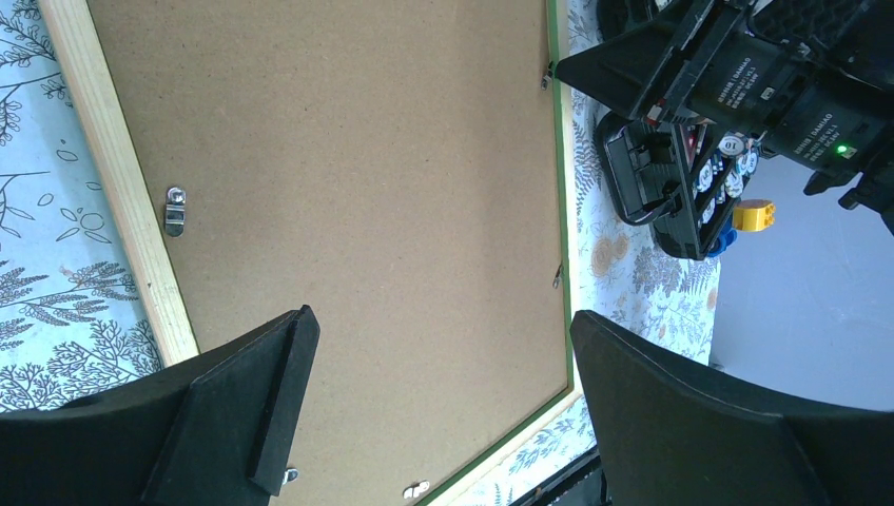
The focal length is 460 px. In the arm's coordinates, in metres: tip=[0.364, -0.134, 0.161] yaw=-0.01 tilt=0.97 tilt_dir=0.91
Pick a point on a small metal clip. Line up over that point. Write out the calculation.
Small metal clip: pixel (175, 210)
Spot straight below the gripper: (281, 262)
Error right in the picture ≈ -0.049 m
Error up in the picture ≈ 0.031 m
Picture right, in the arm's axes = (cos(yaw), sin(yaw)) = (cos(-0.01), sin(-0.01)) = (1.000, -0.010)
Picture up, in the arm's axes = (-sin(yaw), cos(yaw)) = (0.010, 1.000)
Move = error right · picture right + error up · picture up = -0.049 · (1.000, -0.010) + 0.031 · (0.010, 1.000) = (-0.049, 0.031) m
Target = tip + move = (0.364, -0.134) + (-0.049, 0.031) = (0.315, -0.103) m
Distance to move = √((-0.049)² + 0.031²) = 0.058 m
Lined up before moving (within 0.02 m)? 0.058 ≥ 0.02, so no
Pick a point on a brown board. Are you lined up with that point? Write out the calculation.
Brown board: pixel (343, 120)
Spot straight below the gripper: (281, 262)
Error right in the picture ≈ 0.039 m
Error up in the picture ≈ 0.079 m
Picture right, in the arm's axes = (cos(yaw), sin(yaw)) = (cos(-0.01), sin(-0.01)) = (1.000, -0.010)
Picture up, in the arm's axes = (-sin(yaw), cos(yaw)) = (0.010, 1.000)
Move = error right · picture right + error up · picture up = 0.039 · (1.000, -0.010) + 0.079 · (0.010, 1.000) = (0.040, 0.079) m
Target = tip + move = (0.364, -0.134) + (0.040, 0.079) = (0.404, -0.055) m
Distance to move = √(0.040² + 0.079²) = 0.089 m
Lined up (within 0.02 m)? 0.089 ≥ 0.02, so no
